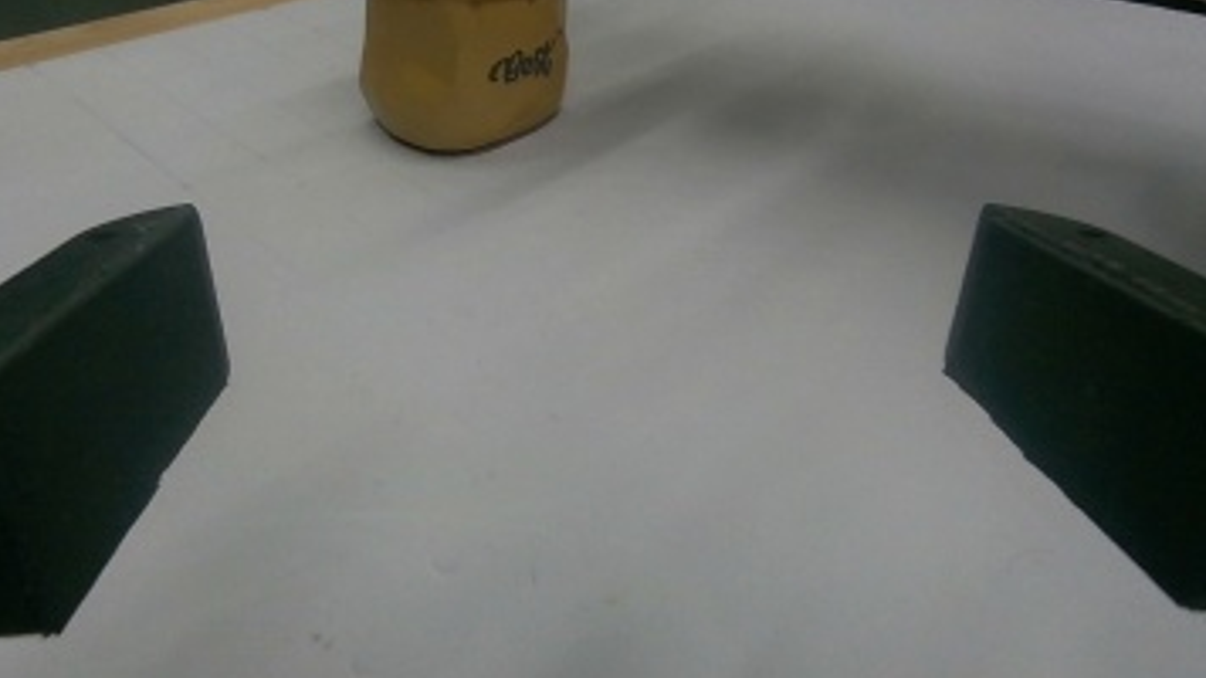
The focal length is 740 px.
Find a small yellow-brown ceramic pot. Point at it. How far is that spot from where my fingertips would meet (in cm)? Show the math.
Where the fingertips would meet: at (582, 246), depth ≈ 10.8 cm
Small yellow-brown ceramic pot: at (465, 42), depth ≈ 26.0 cm
Forward = object depth - fingertip depth = 26.0 - 10.8 = 15.2 cm
Right of the fingertips ≈ -3.4 cm
Down from the fingertips ≈ -7.9 cm
Straight-line distance = √(forward² + right² + down²) = √(15.2² + (-3.4)² + (-7.9)²) = 17.5 cm
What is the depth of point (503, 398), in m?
0.189
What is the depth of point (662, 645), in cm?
14.1
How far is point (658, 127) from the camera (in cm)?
31.4
